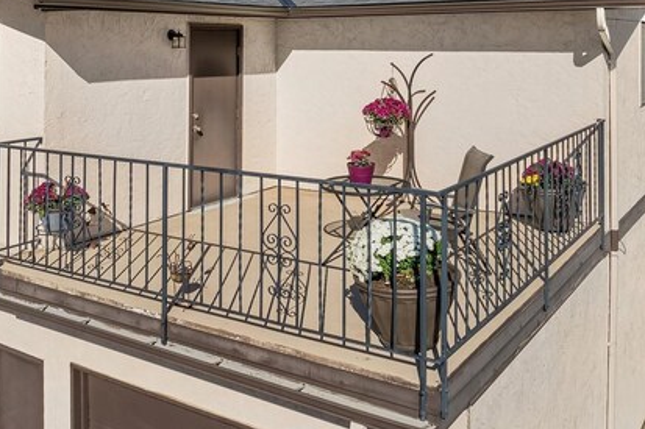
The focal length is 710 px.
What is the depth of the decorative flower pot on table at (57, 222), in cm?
603.5
